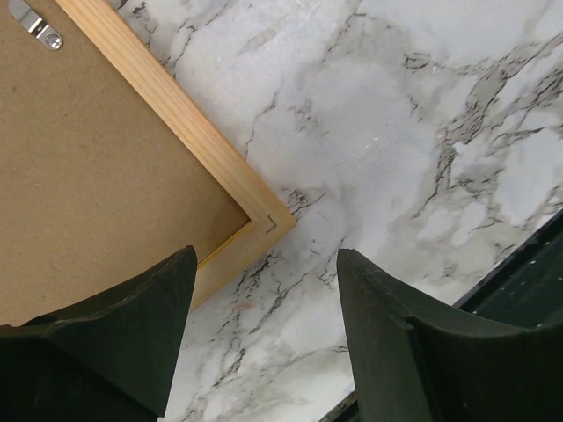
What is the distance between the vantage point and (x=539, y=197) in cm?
19.5

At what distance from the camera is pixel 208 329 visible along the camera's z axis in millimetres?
192

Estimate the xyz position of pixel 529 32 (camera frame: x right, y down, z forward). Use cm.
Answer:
(12.4, -9.3, 17.3)

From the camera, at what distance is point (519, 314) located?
21.3cm

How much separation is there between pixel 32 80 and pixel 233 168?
9.2 cm

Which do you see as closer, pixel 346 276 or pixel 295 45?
pixel 346 276

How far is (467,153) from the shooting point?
0.606 feet

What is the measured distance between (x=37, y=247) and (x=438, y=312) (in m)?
0.173

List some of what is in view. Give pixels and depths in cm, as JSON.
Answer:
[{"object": "small metal clip", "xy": [35, 25], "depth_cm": 14.1}]

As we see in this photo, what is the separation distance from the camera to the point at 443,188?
7.39 inches

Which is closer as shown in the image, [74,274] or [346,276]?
[346,276]

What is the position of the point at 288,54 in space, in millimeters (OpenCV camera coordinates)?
(2, -77, 164)

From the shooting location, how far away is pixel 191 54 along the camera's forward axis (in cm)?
15.9

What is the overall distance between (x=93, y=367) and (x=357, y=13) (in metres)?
0.174

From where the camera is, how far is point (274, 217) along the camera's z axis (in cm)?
16.2

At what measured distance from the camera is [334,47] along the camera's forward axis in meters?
0.165

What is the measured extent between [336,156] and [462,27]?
8.8 cm

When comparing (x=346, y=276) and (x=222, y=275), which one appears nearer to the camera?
(x=346, y=276)
